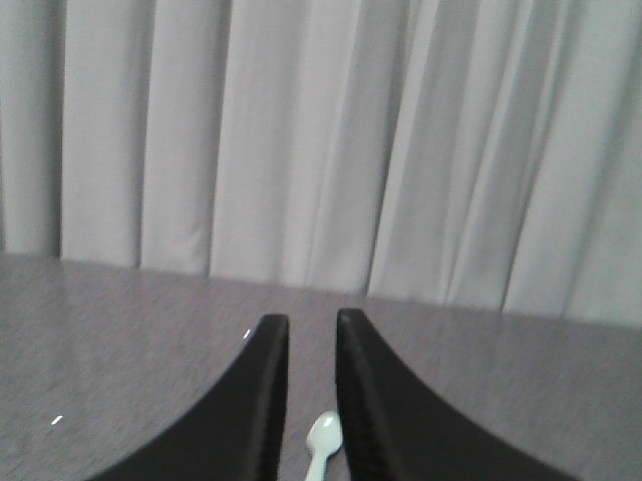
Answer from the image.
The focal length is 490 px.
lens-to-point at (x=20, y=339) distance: 0.643 meters
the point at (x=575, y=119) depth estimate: 0.761 meters
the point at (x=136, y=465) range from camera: 0.063 meters
